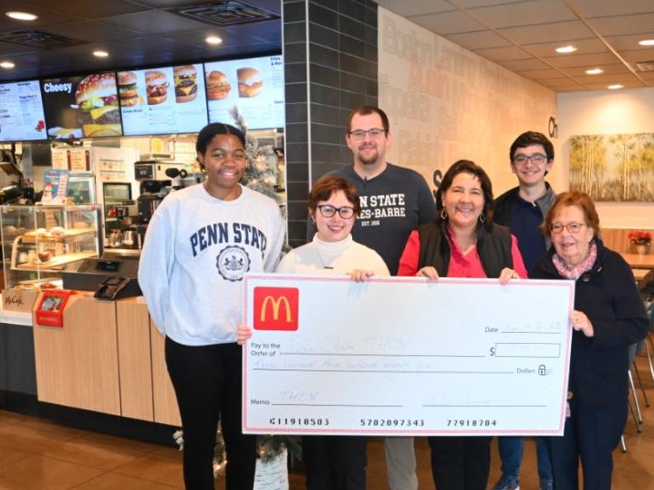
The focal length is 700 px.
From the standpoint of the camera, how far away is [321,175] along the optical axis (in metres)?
4.35

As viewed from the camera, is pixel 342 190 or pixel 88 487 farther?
pixel 88 487

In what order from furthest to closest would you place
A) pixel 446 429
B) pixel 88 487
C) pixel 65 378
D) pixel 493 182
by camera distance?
pixel 493 182
pixel 65 378
pixel 88 487
pixel 446 429

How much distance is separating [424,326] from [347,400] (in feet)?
1.34

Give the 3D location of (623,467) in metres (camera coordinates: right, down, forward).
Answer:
(1.71, 1.29, 3.92)

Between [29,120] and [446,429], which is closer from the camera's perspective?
[446,429]

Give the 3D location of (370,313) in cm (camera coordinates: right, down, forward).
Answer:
(17, 26, 263)

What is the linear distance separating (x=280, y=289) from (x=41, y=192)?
22.7 feet

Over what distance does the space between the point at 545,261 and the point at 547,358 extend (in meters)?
0.42

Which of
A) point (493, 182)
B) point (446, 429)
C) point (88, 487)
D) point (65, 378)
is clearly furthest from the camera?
point (493, 182)

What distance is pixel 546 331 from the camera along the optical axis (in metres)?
2.63

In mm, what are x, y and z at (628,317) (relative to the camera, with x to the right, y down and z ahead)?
(1181, 285, 2672)

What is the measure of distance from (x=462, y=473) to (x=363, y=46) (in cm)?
301

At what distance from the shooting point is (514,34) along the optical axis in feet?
18.8

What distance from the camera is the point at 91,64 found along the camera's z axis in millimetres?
7223

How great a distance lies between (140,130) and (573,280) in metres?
5.48

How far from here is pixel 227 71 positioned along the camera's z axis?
22.0ft

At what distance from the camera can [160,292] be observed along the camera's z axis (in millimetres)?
2686

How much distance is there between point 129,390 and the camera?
4323 millimetres

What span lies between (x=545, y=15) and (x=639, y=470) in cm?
324

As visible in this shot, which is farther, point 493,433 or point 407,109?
point 407,109

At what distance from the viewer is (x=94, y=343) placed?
443 centimetres

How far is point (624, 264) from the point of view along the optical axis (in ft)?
9.04
